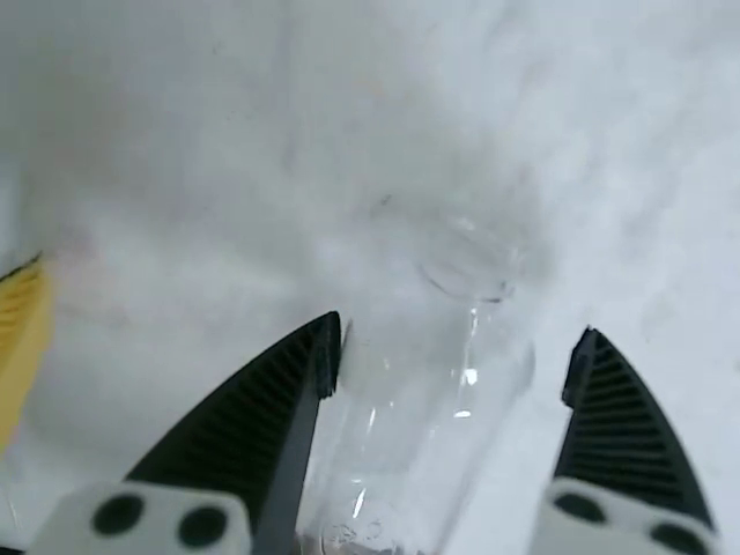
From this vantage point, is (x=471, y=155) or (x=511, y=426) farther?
(x=511, y=426)

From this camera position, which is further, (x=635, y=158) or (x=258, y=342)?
(x=258, y=342)

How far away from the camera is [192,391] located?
0.515ft

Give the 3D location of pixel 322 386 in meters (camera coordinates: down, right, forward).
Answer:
(0.025, -0.013, 0.119)

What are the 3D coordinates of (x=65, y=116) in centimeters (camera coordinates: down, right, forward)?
(-3.5, -6.9, 11.4)

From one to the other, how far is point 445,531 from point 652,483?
0.375 feet

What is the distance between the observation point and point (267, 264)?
13.0cm

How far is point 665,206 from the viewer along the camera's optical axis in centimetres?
11.4

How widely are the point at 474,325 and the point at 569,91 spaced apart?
0.060 metres

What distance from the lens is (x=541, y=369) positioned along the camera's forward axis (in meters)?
0.141

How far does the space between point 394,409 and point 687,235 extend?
0.287ft

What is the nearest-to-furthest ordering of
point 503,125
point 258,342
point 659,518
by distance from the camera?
point 659,518 → point 503,125 → point 258,342

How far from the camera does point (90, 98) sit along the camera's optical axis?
0.365 feet

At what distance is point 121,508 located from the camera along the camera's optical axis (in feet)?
0.240

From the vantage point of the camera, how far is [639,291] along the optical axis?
126mm

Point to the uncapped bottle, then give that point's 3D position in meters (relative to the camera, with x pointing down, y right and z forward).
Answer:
(463, 335), at (0.015, 0.022, 0.137)

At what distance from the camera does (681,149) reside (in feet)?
0.352
